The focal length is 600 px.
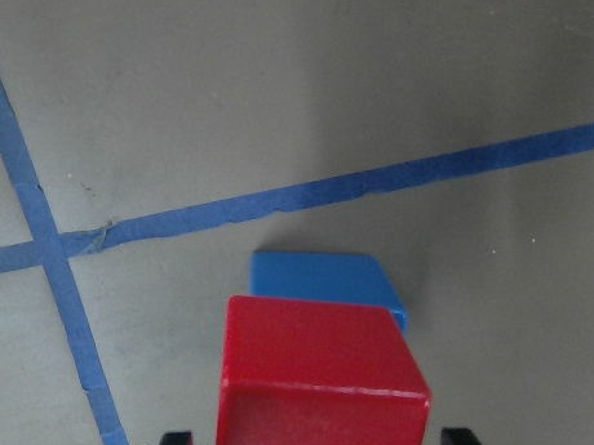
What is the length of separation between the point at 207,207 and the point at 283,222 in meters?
0.029

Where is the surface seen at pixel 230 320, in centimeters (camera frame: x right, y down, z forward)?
(-1.9, 2.7, 16.6)

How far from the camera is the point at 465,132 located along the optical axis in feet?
0.727

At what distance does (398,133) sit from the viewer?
0.220 m

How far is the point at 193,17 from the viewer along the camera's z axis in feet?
0.667

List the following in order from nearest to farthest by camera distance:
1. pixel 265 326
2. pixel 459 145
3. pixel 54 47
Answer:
pixel 265 326, pixel 54 47, pixel 459 145

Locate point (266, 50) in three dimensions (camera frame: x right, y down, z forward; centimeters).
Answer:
(-1.1, -5.9, 20.8)

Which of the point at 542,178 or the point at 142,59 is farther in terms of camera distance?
the point at 542,178

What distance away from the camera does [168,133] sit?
21.4 centimetres

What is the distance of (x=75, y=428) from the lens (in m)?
0.248

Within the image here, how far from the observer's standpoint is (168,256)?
228 millimetres

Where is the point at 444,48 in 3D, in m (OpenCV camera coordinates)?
(0.051, -0.060, 0.212)

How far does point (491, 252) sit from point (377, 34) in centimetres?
9.4

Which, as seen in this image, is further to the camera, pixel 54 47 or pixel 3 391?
pixel 3 391

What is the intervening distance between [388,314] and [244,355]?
0.169 feet

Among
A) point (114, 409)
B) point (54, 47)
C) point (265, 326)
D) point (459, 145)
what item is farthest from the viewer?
point (114, 409)

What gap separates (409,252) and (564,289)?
0.216ft

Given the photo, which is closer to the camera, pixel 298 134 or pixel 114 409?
pixel 298 134

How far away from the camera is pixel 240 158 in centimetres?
21.9

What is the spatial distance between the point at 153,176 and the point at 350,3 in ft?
0.300

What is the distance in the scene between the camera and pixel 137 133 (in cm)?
21.3

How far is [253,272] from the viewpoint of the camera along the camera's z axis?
212mm
